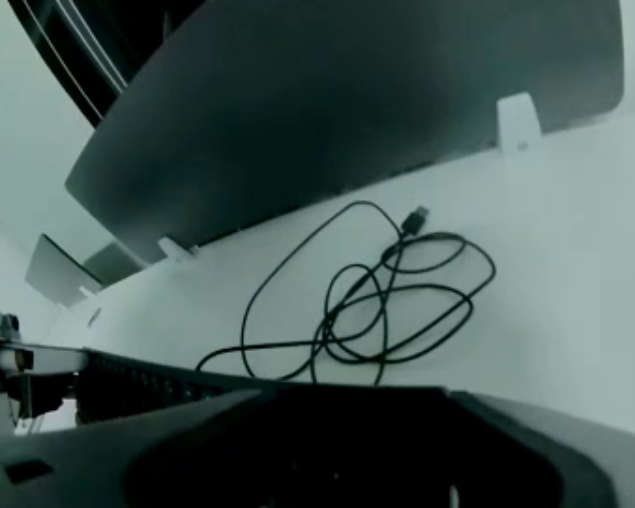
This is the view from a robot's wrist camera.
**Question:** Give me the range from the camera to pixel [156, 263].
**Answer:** 0.618 meters

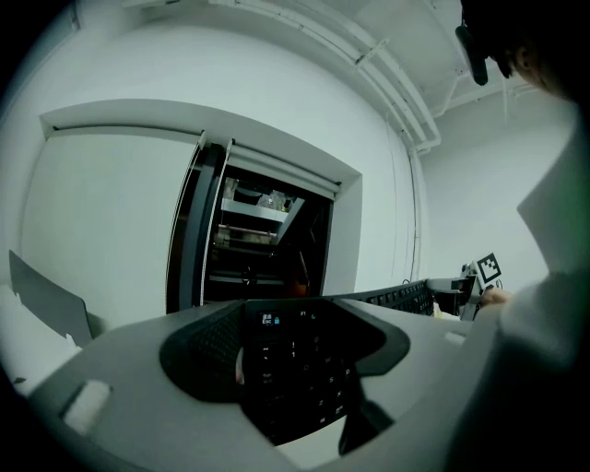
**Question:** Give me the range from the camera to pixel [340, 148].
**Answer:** 0.678 meters

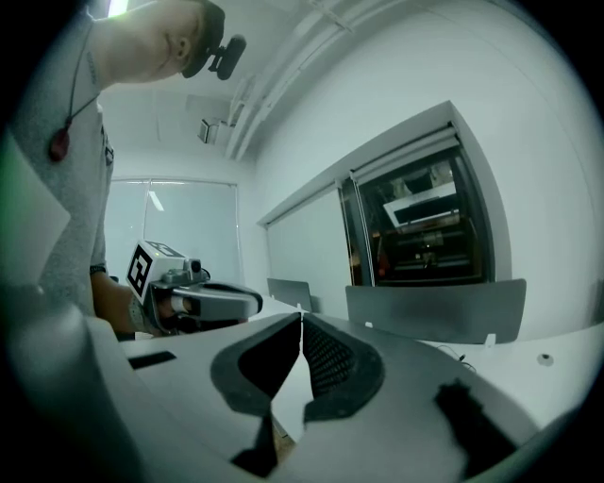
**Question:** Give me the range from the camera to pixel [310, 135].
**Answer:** 1.020 meters

